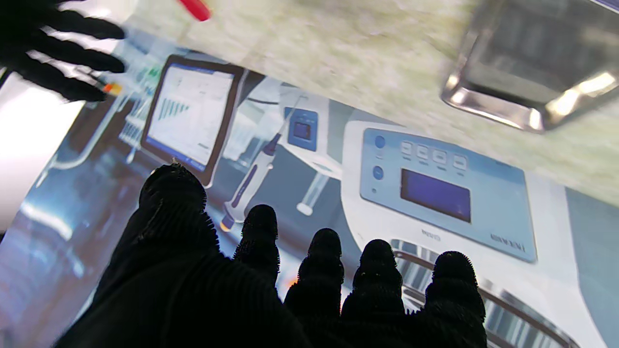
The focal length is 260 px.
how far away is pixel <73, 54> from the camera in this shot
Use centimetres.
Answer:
23.8 centimetres
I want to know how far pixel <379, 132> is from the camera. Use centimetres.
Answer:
62.2 centimetres
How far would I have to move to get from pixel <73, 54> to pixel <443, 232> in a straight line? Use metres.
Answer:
0.603 metres
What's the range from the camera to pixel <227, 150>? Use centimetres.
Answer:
77.9 centimetres
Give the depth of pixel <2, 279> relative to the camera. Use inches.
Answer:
38.3 inches
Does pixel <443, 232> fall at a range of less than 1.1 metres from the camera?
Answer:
yes
